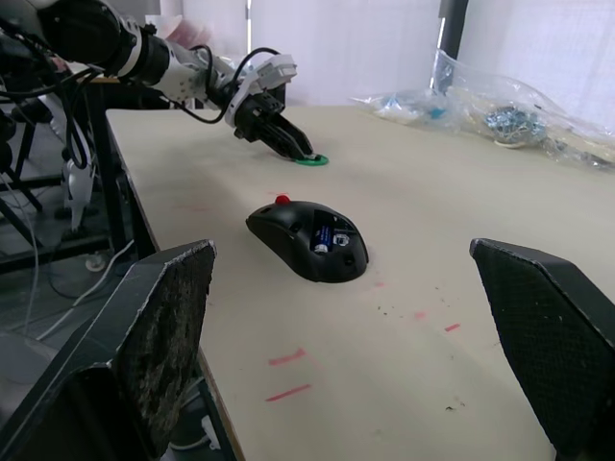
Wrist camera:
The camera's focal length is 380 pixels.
<question>what's the real distance pixel x=224, y=221 to pixel x=226, y=232</question>
<answer>2.3 cm</answer>
<question>Check the photo: how much farther is pixel x=113, y=133 than pixel x=272, y=189?</question>
<answer>17.0 cm</answer>
<question>Depth reading at pixel x=226, y=232?</question>
<answer>31.4 cm</answer>
<question>what's the real distance pixel x=512, y=151 to pixel x=272, y=189</question>
<answer>49.8 cm</answer>
<question>From this vantage point, how far off is pixel x=279, y=107?</question>
<answer>48.3 cm</answer>
<question>Quick one: depth of pixel x=224, y=221?</question>
<answer>33.4 cm</answer>
<question>Depth of pixel x=512, y=151 from the viewer?</question>
<answer>67.7 cm</answer>
